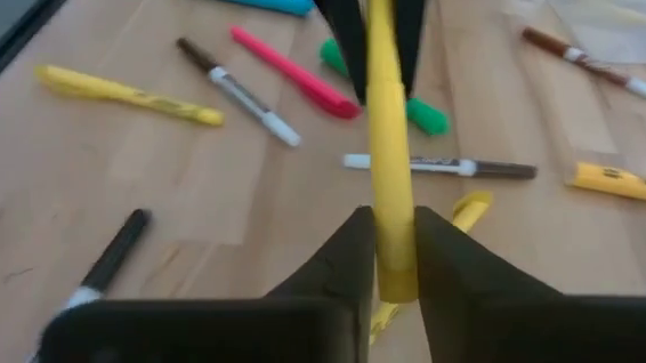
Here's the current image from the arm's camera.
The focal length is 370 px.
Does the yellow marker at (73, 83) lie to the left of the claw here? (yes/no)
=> yes
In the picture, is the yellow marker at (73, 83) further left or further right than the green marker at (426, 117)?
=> left
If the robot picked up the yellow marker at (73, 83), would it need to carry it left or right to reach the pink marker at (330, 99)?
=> right
